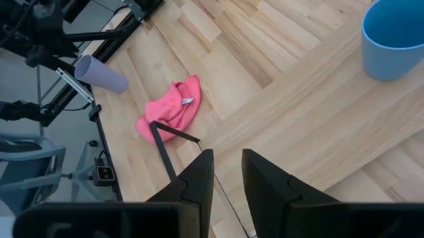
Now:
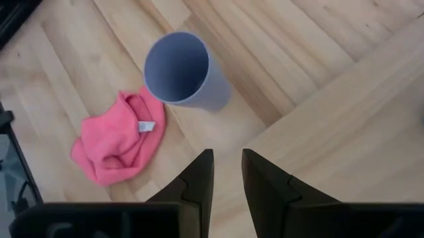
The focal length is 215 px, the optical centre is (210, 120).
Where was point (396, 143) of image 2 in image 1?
[347, 86]
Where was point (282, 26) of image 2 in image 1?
[279, 31]
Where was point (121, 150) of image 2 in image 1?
[170, 116]
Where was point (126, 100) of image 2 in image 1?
[175, 85]
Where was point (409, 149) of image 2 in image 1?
[355, 88]
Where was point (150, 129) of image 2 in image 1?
[190, 101]
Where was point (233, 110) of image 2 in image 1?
[246, 86]
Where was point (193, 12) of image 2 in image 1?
[223, 31]
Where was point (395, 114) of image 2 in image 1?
[346, 68]
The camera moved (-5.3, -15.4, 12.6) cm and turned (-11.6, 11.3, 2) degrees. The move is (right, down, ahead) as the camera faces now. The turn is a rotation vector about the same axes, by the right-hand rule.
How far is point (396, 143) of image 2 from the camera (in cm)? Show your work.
In image 1: (347, 86)
Lens distortion: small
With the camera's turn undone = (347, 86) rotated by (11.6, -11.3, -2) degrees = (297, 41)
Shift in y = 41 - 143 = -102 px
Pixels from centre = 41 - 120 = -79 px
Depth = (focal length * move down - pixels from centre * move ahead) / shift = (215 * (-15.4) - (-79) * 12.6) / (-102) = (-3311 - (-995.4)) / (-102) = -2315.6 / (-102) = 22.7 cm
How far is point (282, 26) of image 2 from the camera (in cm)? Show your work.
In image 1: (279, 31)
Lens distortion: small
With the camera's turn undone = (279, 31) rotated by (11.6, -11.3, -2) degrees = (235, -22)
Shift in y = -22 - 26 = -48 px
Pixels from centre = -22 - 120 = -142 px
Depth = (focal length * move down - pixels from centre * move ahead) / shift = (215 * (-15.4) - (-142) * 12.6) / (-48) = (-3311 - (-1789.2)) / (-48) = -1521.8 / (-48) = 31.7 cm
